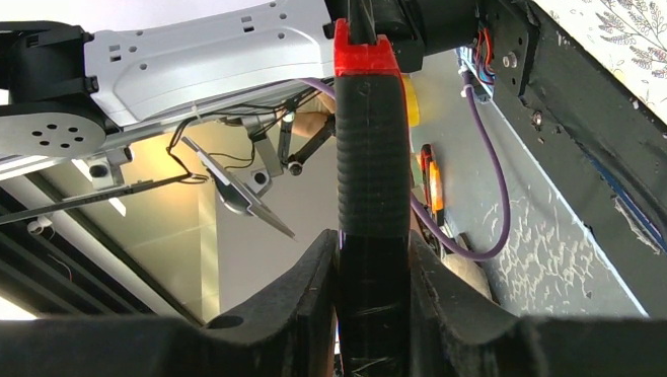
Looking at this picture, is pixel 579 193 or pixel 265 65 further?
pixel 265 65

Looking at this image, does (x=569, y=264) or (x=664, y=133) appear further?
(x=569, y=264)

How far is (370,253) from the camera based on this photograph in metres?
0.105

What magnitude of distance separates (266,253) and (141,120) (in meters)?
2.072

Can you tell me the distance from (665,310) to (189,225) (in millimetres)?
3490

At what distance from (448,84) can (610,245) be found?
32.2 centimetres

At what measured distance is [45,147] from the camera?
367 millimetres

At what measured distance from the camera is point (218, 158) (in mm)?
941

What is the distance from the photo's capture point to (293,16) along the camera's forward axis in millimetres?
359

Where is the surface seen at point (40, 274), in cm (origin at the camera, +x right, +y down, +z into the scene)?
(-177.2, 51.9, 281.8)

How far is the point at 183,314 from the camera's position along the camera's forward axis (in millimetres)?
4177

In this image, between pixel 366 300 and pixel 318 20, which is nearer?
pixel 366 300

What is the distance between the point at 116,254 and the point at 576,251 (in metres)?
3.536

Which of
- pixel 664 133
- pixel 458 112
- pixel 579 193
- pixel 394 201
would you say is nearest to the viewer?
pixel 394 201

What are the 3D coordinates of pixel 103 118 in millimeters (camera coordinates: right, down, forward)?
(-182, -56, 364)

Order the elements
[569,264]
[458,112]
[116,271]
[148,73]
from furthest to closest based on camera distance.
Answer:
[116,271]
[458,112]
[569,264]
[148,73]

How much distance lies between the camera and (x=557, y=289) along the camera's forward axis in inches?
16.16

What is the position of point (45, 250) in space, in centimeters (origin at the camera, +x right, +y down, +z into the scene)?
(-181.0, 39.2, 292.5)

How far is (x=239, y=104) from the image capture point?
783mm

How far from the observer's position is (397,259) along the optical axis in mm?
105

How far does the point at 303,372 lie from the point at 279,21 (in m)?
0.332

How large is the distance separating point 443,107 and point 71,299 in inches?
124.19

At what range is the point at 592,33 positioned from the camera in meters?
0.261
